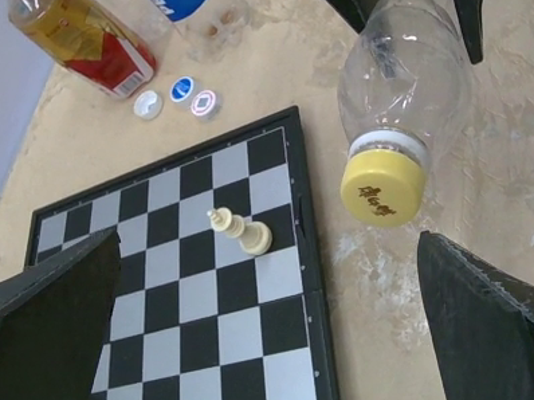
If a reach ended at the yellow cap at (384,183) instead of the bottle at (52,12), which way must the arm go to fix it, left or right? Left.
If a crop box centered on the yellow cap at (384,183) were slid until it was centered on the bottle at (52,12), would it slide right or left? Left.
When grasped by the same hand, would the yellow cap at (384,183) stick out less far from the fingers than the bottle at (52,12)? Yes.
Is it a mistake to try to cover the yellow cap at (384,183) with a cloth cut exactly to the outline of the bottle at (52,12)? No.
